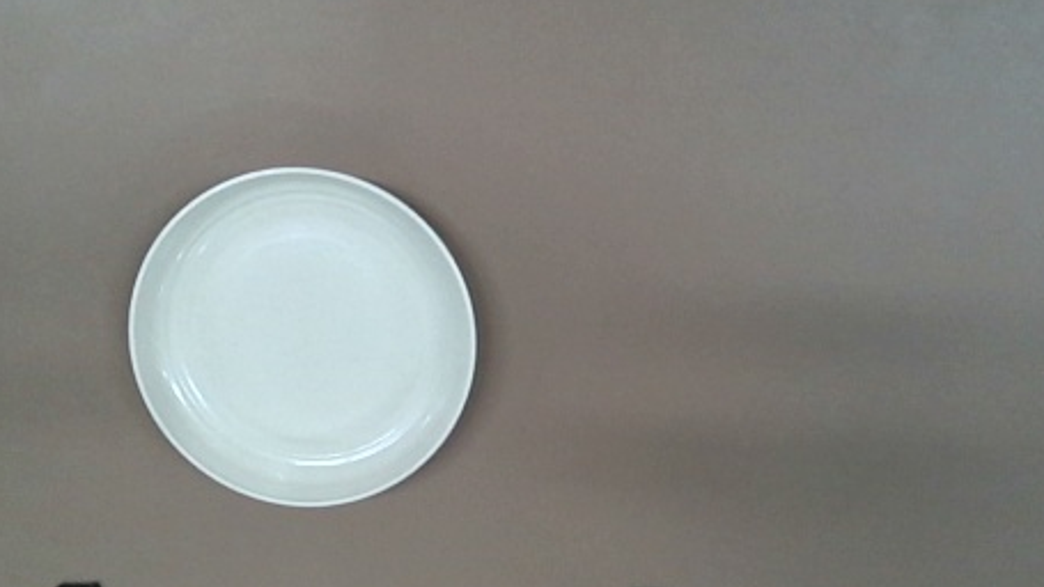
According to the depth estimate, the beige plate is 52.4 cm from the camera.
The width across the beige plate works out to 20.1 cm.
